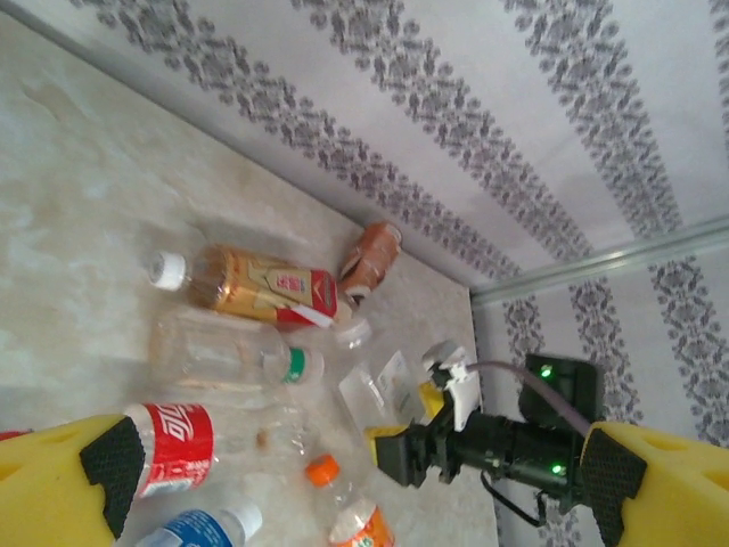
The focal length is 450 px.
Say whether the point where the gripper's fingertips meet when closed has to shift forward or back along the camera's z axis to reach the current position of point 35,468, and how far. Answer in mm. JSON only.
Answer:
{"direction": "back", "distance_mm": 26}

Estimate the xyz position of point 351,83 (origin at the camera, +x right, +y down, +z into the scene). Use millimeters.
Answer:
(-6, -194, 448)

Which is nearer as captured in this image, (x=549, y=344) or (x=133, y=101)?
(x=133, y=101)

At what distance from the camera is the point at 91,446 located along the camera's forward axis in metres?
0.078

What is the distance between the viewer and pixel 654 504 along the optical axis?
73 mm

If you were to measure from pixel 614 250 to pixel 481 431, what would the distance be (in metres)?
0.530

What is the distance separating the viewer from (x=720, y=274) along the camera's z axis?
699 millimetres

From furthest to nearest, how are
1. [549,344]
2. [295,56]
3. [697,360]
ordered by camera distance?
[549,344]
[697,360]
[295,56]

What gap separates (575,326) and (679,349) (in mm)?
162

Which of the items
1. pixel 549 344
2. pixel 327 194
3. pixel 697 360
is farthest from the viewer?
pixel 549 344

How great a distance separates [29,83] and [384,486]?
541mm

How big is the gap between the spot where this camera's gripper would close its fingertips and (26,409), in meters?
0.303

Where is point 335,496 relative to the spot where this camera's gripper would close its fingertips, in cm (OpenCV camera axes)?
(-2.4, 20.0, 38.4)

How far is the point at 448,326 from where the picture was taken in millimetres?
792

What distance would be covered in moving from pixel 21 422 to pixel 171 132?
0.288 meters

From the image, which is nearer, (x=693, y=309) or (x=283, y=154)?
(x=283, y=154)

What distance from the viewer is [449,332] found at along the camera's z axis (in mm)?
790

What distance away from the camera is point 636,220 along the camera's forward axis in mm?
708

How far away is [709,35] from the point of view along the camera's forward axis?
0.407 m

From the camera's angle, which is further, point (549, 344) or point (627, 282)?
point (549, 344)

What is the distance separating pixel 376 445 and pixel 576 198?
0.457 meters

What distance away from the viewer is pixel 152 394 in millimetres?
361

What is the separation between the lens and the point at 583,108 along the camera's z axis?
1.596 ft

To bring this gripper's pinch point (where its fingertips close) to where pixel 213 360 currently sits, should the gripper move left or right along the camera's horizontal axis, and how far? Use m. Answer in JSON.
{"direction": "left", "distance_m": 0.116}

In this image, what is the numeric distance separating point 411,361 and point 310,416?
0.228m

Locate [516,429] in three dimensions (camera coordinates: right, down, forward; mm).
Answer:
(153, 145, 427)

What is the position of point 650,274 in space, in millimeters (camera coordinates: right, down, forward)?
(506, -5, 764)
